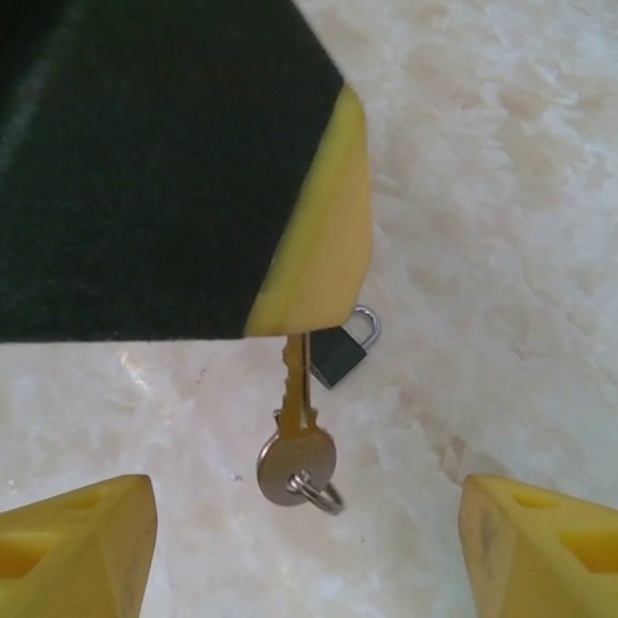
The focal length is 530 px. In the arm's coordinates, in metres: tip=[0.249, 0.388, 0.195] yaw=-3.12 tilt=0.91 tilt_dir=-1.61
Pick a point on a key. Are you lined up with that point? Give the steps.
Key: at (294, 455)
Where the gripper would land if it went straight down: (305, 505)
Error right in the image ~ -0.003 m
Error up in the image ~ 0.008 m
Image right, in the arm's axes = (cos(yaw), sin(yaw)) = (cos(-3.12), sin(-3.12)) = (-1.000, -0.022)
Image up, in the arm's axes = (-sin(yaw), cos(yaw)) = (0.022, -1.000)
Move = error right * image right + error up * image up = -0.003 * (-1.000, -0.022) + 0.008 * (0.022, -1.000) = (0.003, -0.008) m
Target = tip + move = (0.249, 0.388) + (0.003, -0.008) = (0.252, 0.380) m
Length of the move = sqrt(0.003**2 + (-0.008)**2) = 0.009 m
Lined up (within 0.02 m)? 0.009 < 0.02, so yes
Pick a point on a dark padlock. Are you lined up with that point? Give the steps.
Dark padlock: at (341, 355)
Where the gripper would land if it went straight down: (305, 505)
Error right in the image ~ 0.032 m
Error up in the image ~ 0.091 m
Image right, in the arm's axes = (cos(yaw), sin(yaw)) = (cos(-3.12), sin(-3.12)) = (-1.000, -0.022)
Image up, in the arm's axes = (-sin(yaw), cos(yaw)) = (0.022, -1.000)
Move = error right * image right + error up * image up = 0.032 * (-1.000, -0.022) + 0.091 * (0.022, -1.000) = (-0.030, -0.092) m
Target = tip + move = (0.249, 0.388) + (-0.030, -0.092) = (0.219, 0.296) m
Length of the move = sqrt((-0.030)**2 + (-0.092)**2) = 0.097 m
Lined up (within 0.02 m)? 0.097 >= 0.02, so no
